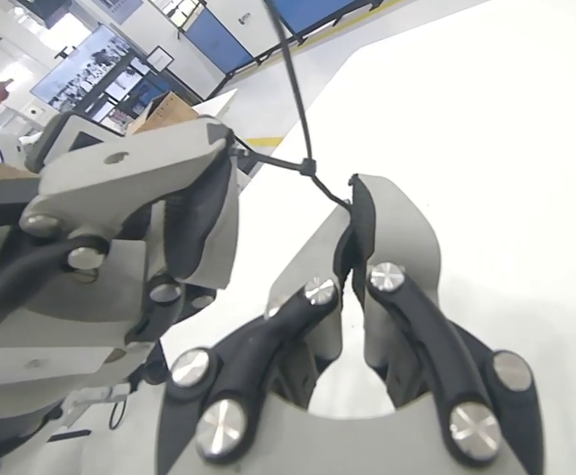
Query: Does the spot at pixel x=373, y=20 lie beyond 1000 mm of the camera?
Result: yes
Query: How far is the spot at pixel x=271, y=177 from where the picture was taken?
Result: From where the picture was taken, the spot at pixel x=271, y=177 is about 522 mm away.
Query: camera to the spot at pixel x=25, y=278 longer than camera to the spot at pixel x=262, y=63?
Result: no
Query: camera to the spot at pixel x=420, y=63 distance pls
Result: The spot at pixel x=420, y=63 is at a depth of 379 mm.
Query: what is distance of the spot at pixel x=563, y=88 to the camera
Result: The spot at pixel x=563, y=88 appears at a camera distance of 205 mm.
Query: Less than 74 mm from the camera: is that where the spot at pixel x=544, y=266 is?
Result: no
